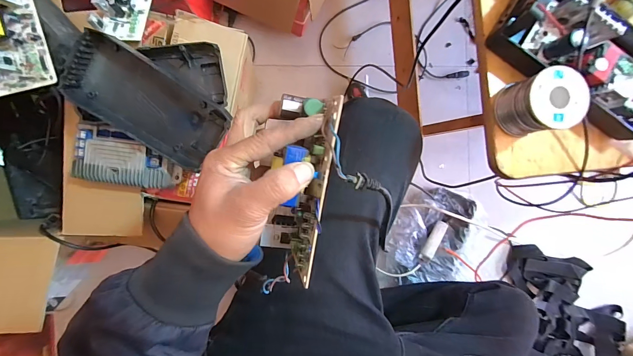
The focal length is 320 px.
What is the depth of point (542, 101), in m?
0.267
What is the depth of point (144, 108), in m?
0.433
